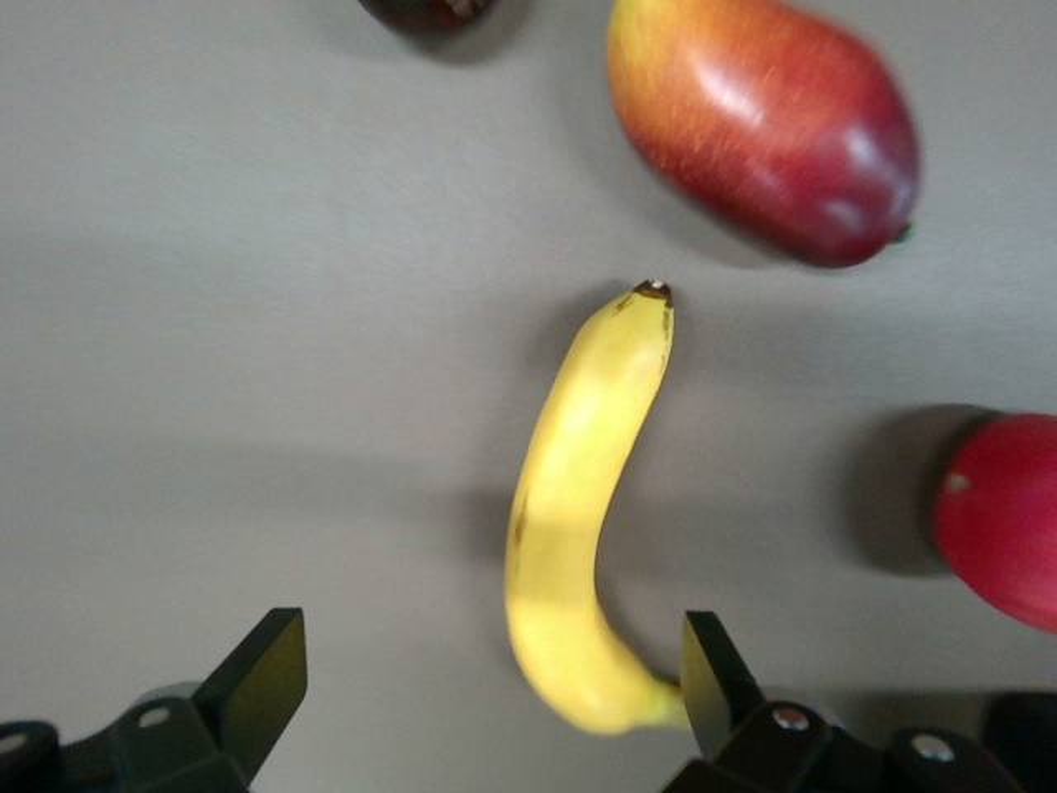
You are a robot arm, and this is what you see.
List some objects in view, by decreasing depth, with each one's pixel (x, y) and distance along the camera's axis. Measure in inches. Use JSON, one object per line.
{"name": "yellow banana", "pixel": [608, 380], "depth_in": 8.9}
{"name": "red fruit", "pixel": [996, 521], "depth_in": 8.4}
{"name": "red fruit", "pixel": [783, 123], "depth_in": 7.5}

